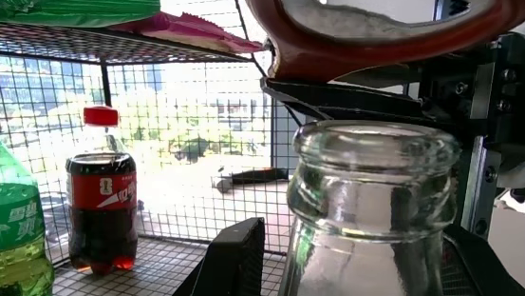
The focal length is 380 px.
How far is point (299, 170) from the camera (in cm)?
8.0
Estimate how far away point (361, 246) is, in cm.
7.3
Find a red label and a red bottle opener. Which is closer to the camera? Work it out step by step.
Red label: at (89, 191), depth: about 33.4 cm
Red bottle opener: at (326, 42), depth: about 8.0 cm
Depths: 8.0 < 33.4
Answer: red bottle opener
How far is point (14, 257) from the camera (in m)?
0.267
